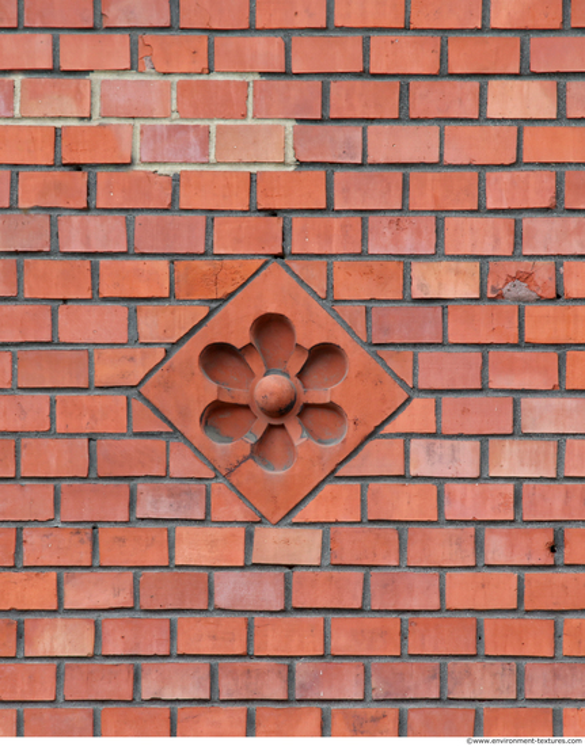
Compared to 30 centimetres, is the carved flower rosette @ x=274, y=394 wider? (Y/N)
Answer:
N
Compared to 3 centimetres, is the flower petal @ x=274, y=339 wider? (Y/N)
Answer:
Y
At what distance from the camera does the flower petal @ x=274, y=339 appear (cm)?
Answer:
136.3 centimetres, roughly.
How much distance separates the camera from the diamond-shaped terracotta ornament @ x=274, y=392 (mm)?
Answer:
Approximately 1312 millimetres.
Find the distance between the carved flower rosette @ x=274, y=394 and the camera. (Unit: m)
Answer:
That's 1.311 metres.
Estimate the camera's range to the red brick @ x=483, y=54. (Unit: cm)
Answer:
It's 131.3 centimetres away.
